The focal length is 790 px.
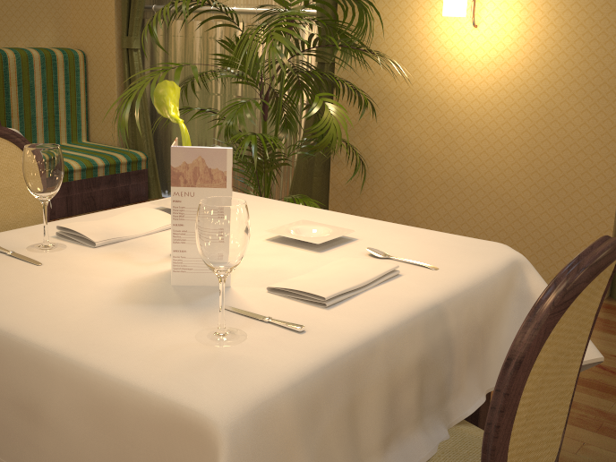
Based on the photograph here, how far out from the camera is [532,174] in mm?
3985

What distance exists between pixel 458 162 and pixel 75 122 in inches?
118

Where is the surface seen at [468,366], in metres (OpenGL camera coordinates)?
(0.34, -0.28, -1.67)

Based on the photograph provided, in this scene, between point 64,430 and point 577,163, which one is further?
point 577,163

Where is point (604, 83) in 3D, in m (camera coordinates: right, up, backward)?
(1.39, 0.69, -3.70)

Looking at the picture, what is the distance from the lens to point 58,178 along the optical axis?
1712 millimetres

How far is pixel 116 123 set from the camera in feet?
18.8

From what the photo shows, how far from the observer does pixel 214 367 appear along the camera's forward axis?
1195 mm

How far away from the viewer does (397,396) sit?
1431 mm

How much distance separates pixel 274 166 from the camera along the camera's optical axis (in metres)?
4.01

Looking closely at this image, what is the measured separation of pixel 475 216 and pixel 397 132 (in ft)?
2.08

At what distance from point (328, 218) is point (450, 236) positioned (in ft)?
1.12

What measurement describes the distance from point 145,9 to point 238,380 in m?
4.89

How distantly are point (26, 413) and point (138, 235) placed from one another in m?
0.65

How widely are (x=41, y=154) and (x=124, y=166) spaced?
381 centimetres

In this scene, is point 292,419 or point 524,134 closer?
point 292,419

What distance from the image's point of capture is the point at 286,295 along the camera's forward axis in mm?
1509

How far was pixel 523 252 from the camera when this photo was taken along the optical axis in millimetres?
4092

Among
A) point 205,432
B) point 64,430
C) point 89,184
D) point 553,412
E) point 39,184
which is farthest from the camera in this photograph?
point 89,184

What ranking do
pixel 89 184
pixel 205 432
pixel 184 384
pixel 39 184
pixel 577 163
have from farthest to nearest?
pixel 89 184 > pixel 577 163 > pixel 39 184 > pixel 184 384 > pixel 205 432

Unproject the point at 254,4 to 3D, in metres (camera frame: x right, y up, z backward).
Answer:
(-0.34, 1.46, -5.09)

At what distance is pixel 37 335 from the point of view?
1290mm
